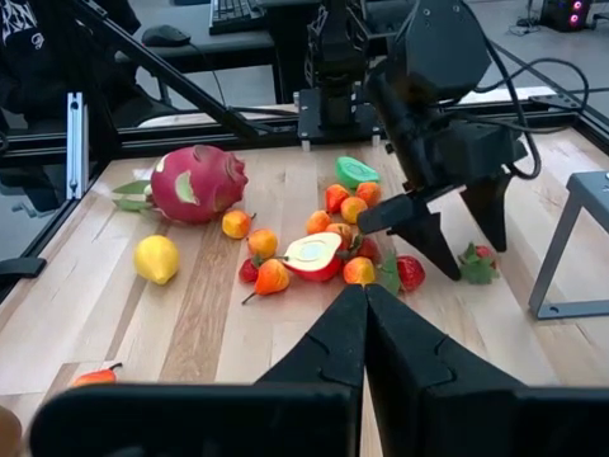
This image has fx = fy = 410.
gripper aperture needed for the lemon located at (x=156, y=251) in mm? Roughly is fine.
42 mm
